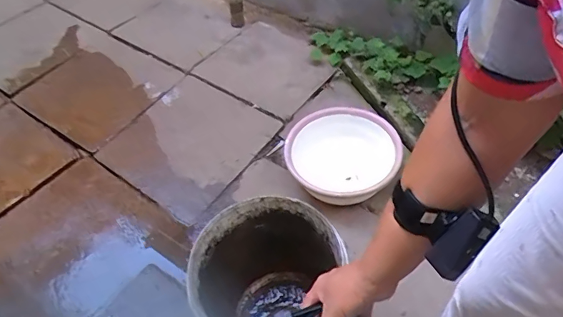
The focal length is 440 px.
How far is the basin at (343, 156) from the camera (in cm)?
141.1
